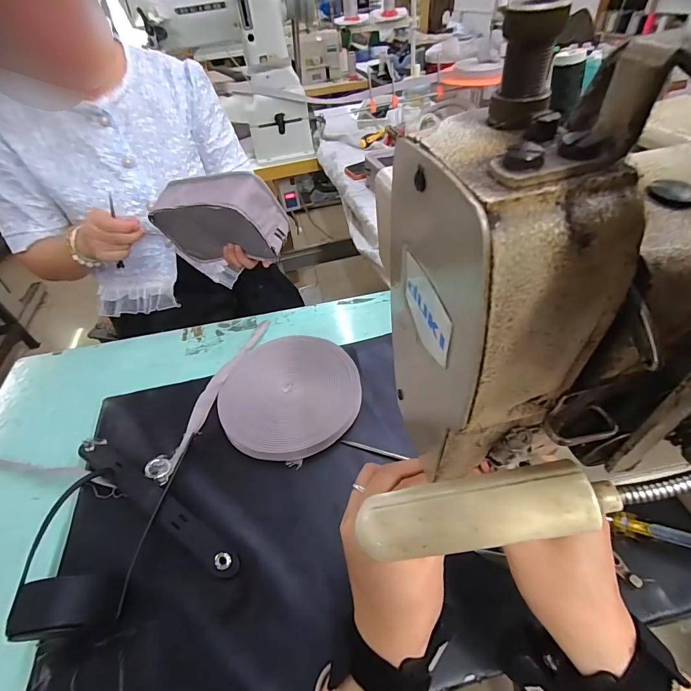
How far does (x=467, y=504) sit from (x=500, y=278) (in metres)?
0.079

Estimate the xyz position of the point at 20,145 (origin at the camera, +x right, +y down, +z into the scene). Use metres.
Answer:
(-0.513, -0.316, 0.577)

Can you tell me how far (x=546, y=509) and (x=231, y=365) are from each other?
0.472m

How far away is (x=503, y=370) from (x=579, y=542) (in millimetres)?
163

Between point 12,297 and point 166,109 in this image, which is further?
point 12,297

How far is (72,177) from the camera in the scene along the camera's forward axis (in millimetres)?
607

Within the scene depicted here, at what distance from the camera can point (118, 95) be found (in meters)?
0.619

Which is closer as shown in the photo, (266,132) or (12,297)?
(266,132)

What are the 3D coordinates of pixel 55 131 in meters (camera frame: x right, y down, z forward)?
(-0.473, -0.348, 0.596)

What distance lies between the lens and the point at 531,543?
21.0 cm

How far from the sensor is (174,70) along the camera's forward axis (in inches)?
26.03

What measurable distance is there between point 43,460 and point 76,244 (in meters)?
0.324

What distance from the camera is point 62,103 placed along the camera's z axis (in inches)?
23.00

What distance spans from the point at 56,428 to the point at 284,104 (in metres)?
1.004

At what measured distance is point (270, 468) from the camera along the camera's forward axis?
44.0cm

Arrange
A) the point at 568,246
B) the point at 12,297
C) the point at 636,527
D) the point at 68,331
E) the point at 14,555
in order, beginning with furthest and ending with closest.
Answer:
the point at 68,331 → the point at 12,297 → the point at 14,555 → the point at 636,527 → the point at 568,246

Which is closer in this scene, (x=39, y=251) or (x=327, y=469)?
(x=327, y=469)

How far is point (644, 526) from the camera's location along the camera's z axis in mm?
345

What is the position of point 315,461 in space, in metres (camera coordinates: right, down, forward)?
(-0.037, 0.141, 0.443)

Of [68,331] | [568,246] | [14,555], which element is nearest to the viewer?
[568,246]

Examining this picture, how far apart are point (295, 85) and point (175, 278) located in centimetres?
70.8

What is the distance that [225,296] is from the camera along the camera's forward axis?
0.787 metres

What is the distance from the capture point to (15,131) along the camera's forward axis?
0.569 m
